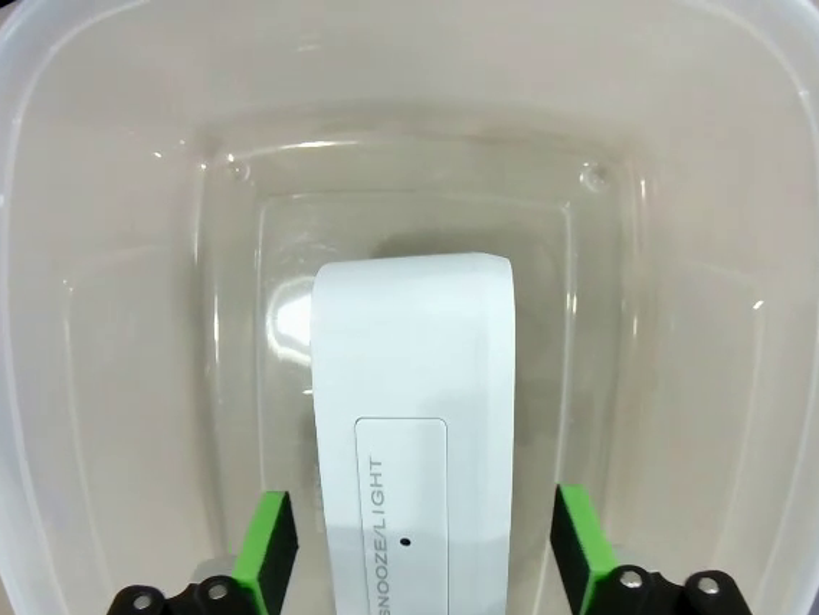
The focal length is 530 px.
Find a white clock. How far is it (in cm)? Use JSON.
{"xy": [416, 375], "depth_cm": 11.7}
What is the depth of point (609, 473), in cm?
19.5
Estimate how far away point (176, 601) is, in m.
0.10
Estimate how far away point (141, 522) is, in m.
0.17
